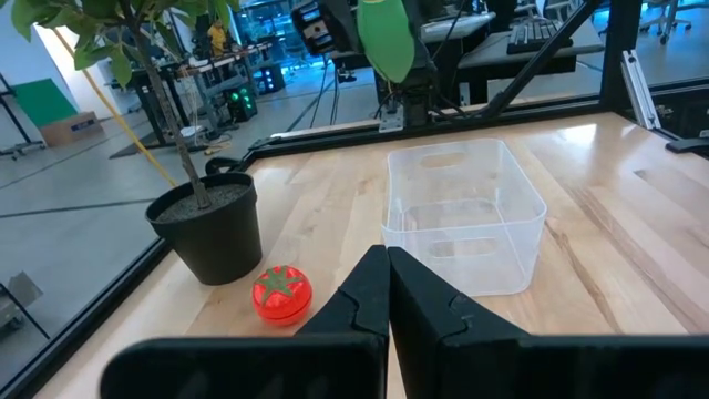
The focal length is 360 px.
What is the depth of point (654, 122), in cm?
57.9
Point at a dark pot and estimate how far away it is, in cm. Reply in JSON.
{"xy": [215, 239], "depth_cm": 37.6}
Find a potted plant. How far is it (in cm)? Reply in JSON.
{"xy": [203, 214], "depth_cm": 35.7}
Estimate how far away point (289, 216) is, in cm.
53.2
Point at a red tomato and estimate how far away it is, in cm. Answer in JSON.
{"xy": [281, 293], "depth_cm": 32.1}
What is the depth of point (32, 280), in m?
2.00
